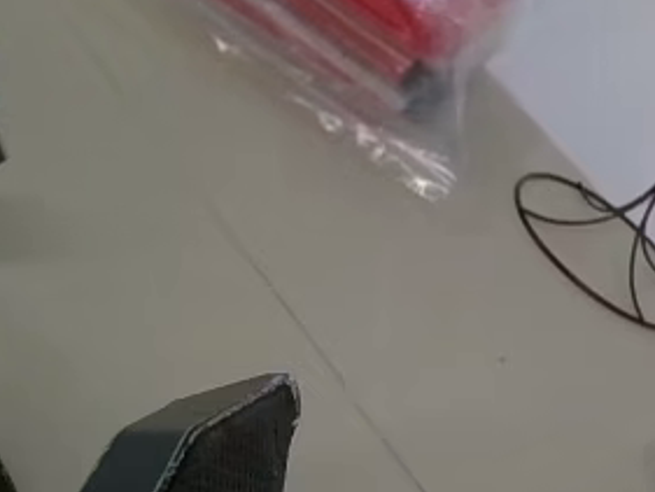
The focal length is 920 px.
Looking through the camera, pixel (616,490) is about 444 mm away.
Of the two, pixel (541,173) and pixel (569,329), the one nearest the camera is pixel (569,329).
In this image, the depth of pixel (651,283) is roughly 658 mm.
